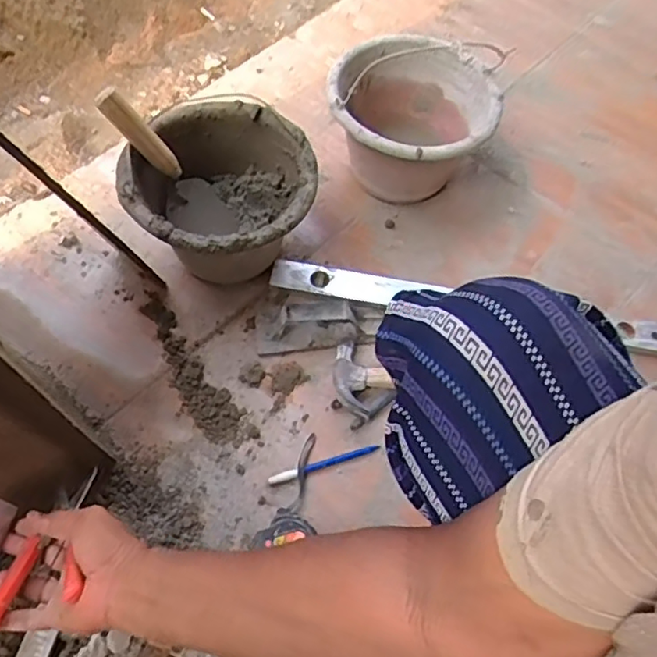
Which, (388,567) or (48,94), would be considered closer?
(388,567)

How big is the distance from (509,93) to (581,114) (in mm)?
130

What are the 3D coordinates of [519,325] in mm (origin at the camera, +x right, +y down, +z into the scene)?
(116, -1, 356)

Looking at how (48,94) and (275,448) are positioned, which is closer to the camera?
(275,448)

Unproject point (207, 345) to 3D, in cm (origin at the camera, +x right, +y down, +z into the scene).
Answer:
(-17.2, 2.4, 81.8)

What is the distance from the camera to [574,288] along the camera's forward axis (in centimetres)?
89.6

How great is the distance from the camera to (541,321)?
1.172 ft

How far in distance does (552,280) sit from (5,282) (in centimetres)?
82.2

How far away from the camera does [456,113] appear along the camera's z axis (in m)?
0.933

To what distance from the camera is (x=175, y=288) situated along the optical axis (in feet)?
2.815

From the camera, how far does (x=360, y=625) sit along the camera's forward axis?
374 millimetres

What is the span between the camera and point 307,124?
104.1cm

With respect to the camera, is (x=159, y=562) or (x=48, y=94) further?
(x=48, y=94)

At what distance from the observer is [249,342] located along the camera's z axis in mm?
819

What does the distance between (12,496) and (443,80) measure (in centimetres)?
82.2

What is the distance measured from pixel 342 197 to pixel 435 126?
0.194 metres

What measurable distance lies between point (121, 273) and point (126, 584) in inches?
20.58

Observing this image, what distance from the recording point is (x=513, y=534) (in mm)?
306

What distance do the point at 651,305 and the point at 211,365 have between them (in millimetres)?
657

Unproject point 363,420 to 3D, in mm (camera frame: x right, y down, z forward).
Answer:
(45, 123, 764)

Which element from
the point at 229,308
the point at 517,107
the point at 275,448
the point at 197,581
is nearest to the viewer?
the point at 197,581

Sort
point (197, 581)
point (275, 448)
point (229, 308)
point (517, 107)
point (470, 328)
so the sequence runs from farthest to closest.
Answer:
1. point (517, 107)
2. point (229, 308)
3. point (275, 448)
4. point (197, 581)
5. point (470, 328)

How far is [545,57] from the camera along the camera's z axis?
113.2 centimetres
